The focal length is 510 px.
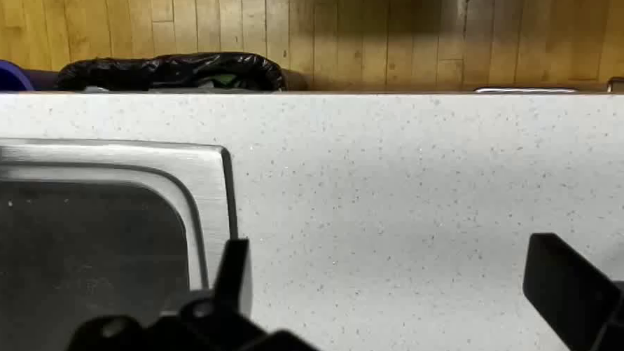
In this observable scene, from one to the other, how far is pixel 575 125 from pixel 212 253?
0.310 m

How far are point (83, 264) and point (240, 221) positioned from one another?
0.750ft

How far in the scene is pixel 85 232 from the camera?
541mm

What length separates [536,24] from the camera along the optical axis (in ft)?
3.889

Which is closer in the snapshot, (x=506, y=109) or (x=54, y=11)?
(x=506, y=109)

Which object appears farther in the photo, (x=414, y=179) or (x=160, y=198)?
(x=160, y=198)

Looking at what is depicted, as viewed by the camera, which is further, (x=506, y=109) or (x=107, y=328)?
(x=506, y=109)

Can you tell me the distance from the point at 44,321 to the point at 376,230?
1.408ft

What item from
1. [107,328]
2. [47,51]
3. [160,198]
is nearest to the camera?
[107,328]

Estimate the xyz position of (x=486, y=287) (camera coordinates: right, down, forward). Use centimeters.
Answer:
(14.5, 9.4, 42.8)

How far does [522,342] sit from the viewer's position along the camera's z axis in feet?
1.427

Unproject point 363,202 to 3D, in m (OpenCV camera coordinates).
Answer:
(0.043, 0.022, 0.426)

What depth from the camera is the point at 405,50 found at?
1235mm

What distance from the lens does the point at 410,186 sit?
41.8 cm

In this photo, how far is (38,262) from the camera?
0.581 m

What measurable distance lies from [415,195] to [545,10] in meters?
0.953

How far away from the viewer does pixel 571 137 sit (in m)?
0.394

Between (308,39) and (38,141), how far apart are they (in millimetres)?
894

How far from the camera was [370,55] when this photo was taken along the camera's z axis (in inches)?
49.18

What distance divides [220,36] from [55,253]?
84.5 cm

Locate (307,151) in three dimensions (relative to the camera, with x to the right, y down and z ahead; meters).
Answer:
(-0.004, -0.019, 0.423)

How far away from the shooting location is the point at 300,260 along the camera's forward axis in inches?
17.52

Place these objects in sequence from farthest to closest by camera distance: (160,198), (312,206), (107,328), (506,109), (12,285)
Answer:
(12,285), (160,198), (312,206), (506,109), (107,328)
